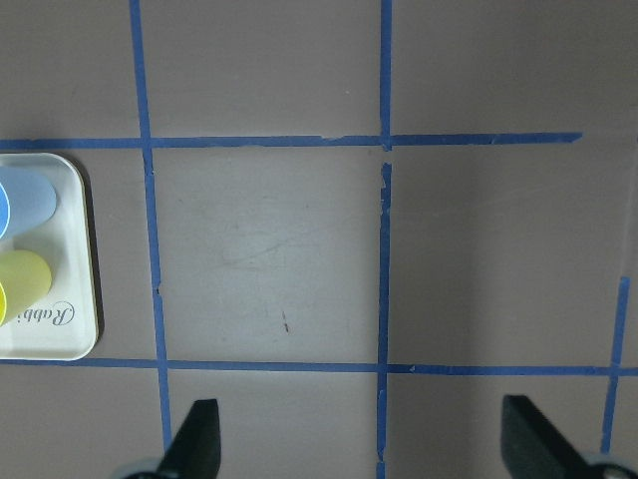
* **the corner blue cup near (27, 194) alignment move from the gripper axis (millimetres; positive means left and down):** (286, -70)
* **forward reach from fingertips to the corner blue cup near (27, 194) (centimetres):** 27.3
